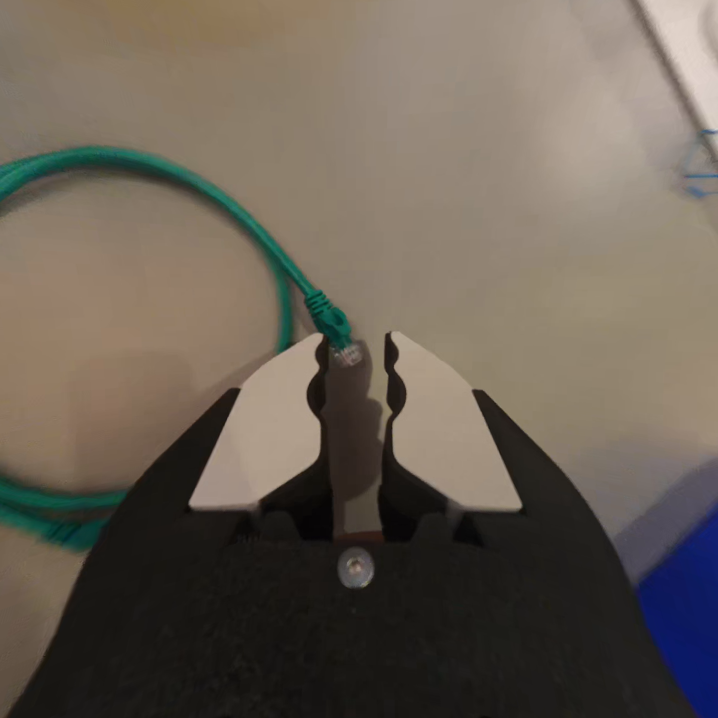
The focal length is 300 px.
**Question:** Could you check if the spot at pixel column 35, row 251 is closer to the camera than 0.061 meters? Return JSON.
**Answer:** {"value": false}

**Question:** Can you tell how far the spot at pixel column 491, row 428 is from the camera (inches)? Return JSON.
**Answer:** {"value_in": 3.2}

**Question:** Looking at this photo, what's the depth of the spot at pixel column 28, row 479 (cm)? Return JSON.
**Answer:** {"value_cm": 13.2}

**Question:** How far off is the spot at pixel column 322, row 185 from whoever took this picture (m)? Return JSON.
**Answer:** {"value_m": 0.170}

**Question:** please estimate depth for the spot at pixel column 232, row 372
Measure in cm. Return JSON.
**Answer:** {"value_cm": 15.2}

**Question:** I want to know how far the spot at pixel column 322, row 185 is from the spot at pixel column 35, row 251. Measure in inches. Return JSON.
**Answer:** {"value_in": 5.6}

